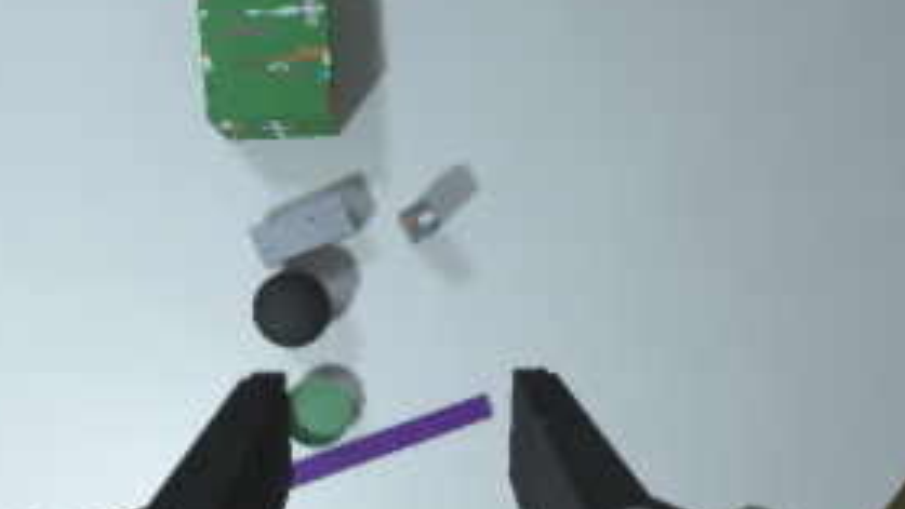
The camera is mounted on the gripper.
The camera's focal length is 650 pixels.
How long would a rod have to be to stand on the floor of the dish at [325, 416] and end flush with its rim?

About 14 millimeters

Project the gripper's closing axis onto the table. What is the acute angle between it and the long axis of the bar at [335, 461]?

About 19°

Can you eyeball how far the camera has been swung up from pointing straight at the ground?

About 8°

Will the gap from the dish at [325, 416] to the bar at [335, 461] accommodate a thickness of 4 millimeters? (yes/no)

Yes

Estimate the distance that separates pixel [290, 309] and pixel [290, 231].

About 62 millimeters

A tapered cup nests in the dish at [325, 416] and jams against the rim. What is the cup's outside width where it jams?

About 50 millimeters

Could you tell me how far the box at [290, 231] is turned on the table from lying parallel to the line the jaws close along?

About 22°

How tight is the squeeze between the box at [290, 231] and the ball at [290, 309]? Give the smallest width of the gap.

About 7 millimeters

